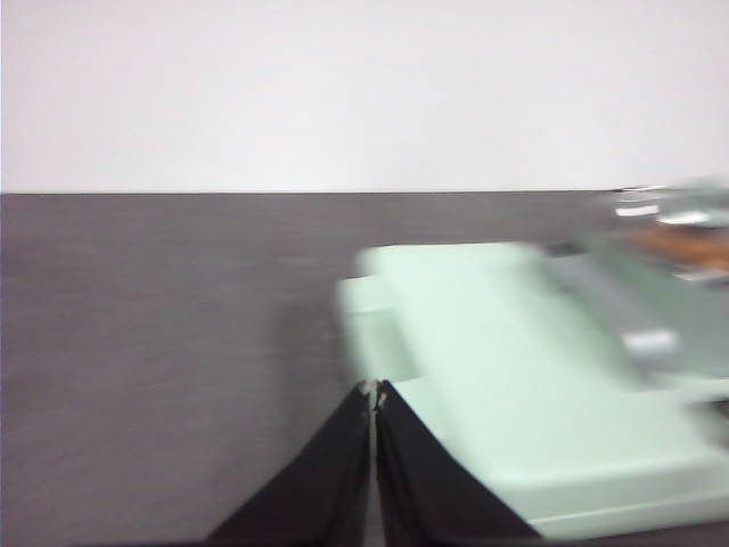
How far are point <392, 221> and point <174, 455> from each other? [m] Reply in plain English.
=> The actual distance between point <392, 221> and point <174, 455> is close to 0.422 meters.
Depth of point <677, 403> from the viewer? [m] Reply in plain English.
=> Looking through the camera, point <677, 403> is about 0.323 meters away.
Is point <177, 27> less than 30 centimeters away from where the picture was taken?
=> No.
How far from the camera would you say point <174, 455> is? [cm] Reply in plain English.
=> The distance from the camera to point <174, 455> is 36.4 centimeters.
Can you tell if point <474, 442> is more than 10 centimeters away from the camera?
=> Yes.
